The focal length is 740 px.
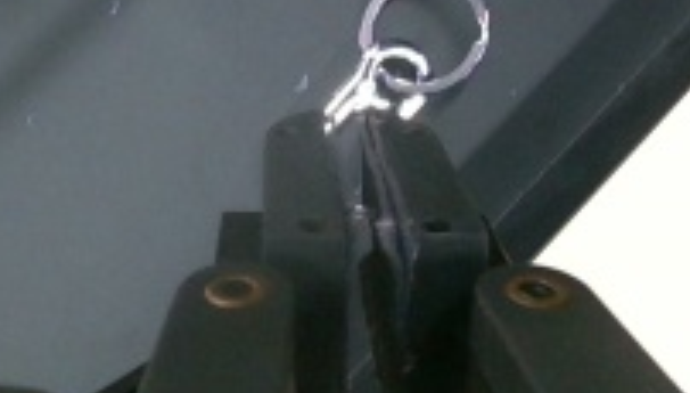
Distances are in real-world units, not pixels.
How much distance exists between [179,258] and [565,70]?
0.105m

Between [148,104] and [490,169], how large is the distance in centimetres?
8.4

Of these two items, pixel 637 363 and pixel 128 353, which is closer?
pixel 637 363

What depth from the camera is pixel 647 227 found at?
0.623 ft

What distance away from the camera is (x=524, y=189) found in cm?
18.4

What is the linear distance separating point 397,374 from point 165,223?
9.9 cm

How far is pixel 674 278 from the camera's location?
0.191 meters

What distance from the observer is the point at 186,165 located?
0.567 ft

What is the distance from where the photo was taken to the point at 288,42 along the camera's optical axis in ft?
0.581

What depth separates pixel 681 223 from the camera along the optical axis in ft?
0.628

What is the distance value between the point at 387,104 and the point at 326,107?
0.049 ft

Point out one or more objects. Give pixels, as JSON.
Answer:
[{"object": "key ring", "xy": [421, 25]}]

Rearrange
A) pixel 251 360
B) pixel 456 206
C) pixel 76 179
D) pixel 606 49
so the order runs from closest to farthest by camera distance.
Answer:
pixel 251 360 < pixel 456 206 < pixel 76 179 < pixel 606 49

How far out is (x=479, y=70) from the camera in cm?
18.4

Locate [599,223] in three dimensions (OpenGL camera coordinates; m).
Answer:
(0.061, -0.006, -0.188)

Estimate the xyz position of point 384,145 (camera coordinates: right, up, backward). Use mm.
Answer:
(5, 8, -109)

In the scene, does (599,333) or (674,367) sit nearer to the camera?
(599,333)

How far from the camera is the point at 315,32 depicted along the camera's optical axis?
17.8 cm
